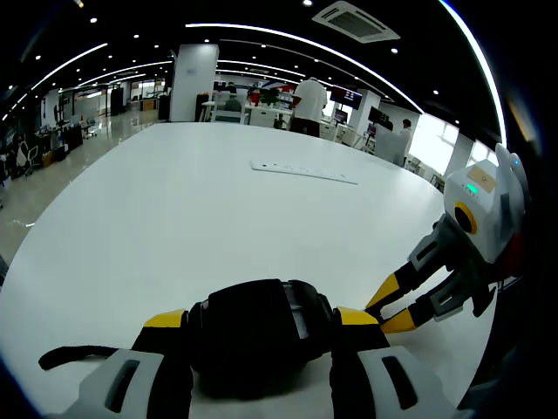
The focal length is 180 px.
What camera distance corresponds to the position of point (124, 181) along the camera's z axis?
0.270m

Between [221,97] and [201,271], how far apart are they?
313.9cm

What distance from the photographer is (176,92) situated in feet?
12.083

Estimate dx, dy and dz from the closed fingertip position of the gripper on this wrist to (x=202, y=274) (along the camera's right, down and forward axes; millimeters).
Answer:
(-68, -5, 56)

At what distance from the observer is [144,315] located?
0.121m

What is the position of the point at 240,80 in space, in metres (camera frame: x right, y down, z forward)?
(-0.962, -4.892, 5.073)

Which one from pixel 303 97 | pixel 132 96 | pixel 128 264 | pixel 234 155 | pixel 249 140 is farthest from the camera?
pixel 132 96

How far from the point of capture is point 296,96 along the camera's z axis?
229.6 centimetres

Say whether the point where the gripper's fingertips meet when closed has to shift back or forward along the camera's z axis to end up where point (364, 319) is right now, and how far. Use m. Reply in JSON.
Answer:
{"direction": "back", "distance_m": 0.036}

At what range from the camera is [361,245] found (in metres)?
0.258

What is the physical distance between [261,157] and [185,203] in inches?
10.85

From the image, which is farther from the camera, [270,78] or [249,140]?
[270,78]

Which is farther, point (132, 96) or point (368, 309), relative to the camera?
point (132, 96)

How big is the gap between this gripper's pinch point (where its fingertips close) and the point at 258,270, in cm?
7.6

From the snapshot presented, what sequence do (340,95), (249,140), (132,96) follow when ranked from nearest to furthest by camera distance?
(249,140) < (340,95) < (132,96)

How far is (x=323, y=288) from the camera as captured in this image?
18.6 centimetres

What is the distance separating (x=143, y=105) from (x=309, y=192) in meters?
6.257

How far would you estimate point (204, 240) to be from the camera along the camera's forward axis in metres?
0.207

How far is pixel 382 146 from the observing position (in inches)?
50.52

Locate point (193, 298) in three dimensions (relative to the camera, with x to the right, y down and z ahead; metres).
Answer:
(-0.067, 0.071, 0.149)

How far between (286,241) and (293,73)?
22.626ft

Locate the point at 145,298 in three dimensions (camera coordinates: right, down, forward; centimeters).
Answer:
(-11.4, 7.2, 13.3)

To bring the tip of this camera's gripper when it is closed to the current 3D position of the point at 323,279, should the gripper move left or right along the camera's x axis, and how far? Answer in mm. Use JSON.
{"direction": "right", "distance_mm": 59}

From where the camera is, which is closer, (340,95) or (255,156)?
(255,156)

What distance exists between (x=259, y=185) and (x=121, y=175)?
29.2 cm

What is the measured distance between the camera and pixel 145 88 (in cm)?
366.1

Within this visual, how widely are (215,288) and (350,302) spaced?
142 mm
